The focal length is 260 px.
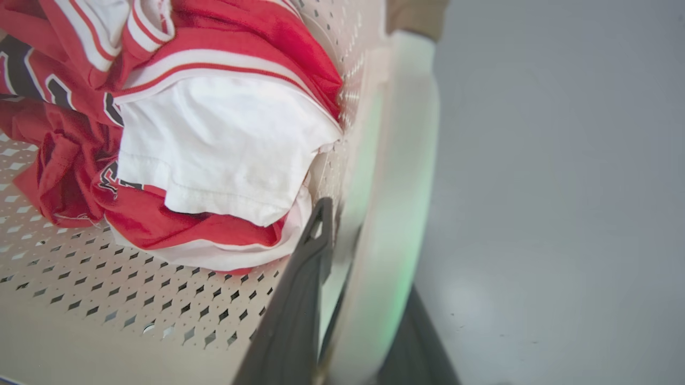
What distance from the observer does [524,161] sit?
1.163 feet

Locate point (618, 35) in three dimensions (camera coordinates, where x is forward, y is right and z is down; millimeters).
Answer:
(284, 323, -179)

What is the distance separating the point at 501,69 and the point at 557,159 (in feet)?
0.500

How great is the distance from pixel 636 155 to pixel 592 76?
13.6cm

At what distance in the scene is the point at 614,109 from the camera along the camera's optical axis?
320 millimetres

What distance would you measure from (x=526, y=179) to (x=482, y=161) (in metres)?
0.065

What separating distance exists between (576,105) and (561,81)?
4.0cm

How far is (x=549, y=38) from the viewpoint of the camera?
294 mm

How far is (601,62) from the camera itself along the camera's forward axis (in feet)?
0.980

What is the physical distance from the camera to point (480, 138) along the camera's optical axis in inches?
13.79

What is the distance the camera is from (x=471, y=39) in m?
0.301

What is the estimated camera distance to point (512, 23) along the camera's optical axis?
291mm

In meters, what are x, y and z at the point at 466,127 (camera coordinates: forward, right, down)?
(0.345, 0.165, -0.081)

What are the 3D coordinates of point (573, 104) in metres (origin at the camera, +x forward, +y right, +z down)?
(0.322, 0.294, -0.107)

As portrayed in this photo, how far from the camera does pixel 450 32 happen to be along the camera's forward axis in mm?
299

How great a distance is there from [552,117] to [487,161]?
0.307 feet

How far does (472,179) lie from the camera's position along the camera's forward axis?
14.45 inches

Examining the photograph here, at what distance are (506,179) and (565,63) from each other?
15.4cm
